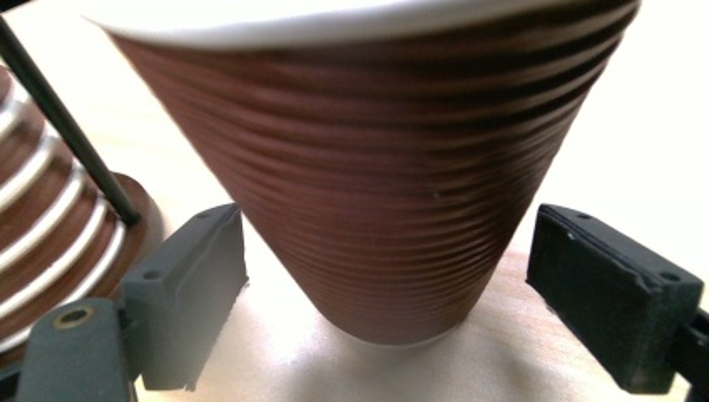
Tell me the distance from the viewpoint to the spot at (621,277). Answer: 0.064 metres
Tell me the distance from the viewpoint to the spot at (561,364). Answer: 0.105 metres
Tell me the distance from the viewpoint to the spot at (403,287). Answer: 0.081 metres
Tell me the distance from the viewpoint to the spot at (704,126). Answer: 0.164 metres
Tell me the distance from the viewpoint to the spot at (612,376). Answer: 0.068 metres
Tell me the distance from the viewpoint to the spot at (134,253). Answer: 0.141 metres
